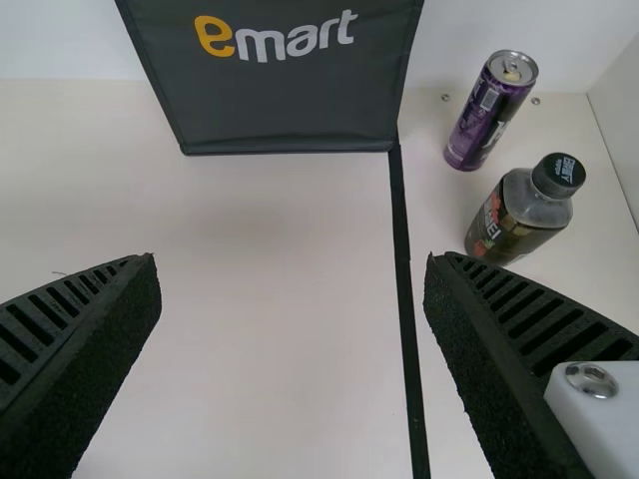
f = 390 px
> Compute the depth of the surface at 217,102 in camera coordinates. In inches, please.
17.9 in
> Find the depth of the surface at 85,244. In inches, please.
18.8 in
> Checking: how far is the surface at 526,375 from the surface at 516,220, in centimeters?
34.5 cm
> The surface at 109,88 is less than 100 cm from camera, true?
yes
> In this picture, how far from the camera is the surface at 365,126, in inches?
20.0 in
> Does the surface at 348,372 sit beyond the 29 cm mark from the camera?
yes
